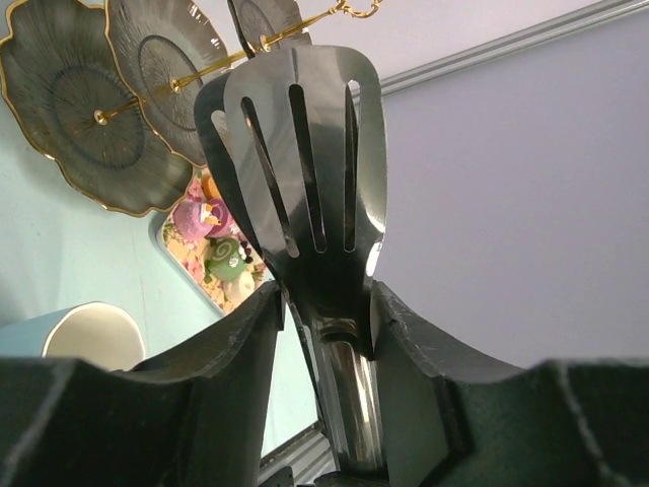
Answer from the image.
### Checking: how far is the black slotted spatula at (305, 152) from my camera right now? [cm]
11.7 centimeters

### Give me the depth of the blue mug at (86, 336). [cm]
32.1 centimeters

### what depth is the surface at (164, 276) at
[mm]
514 millimeters

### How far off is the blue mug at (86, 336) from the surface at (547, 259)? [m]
0.756 meters

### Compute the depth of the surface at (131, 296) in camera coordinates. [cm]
46.0 centimeters

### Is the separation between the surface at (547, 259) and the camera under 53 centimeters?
no

